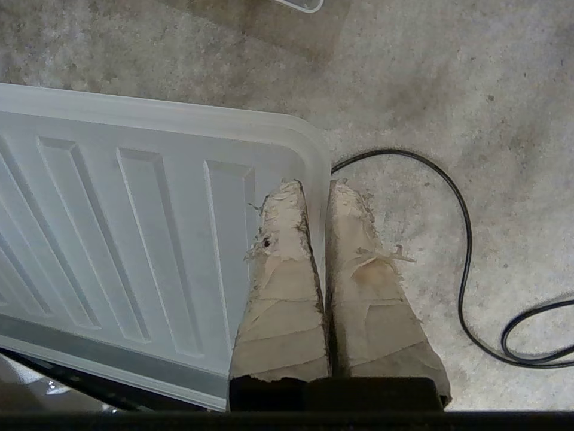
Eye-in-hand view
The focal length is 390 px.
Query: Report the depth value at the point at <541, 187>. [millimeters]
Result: 460
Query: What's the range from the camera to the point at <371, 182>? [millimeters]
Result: 459
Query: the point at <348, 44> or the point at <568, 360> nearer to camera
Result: point at <348, 44>
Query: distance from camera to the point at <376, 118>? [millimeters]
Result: 433
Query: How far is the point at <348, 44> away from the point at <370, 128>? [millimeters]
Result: 93
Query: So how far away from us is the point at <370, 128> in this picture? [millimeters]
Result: 437
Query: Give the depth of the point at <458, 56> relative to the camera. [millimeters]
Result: 411
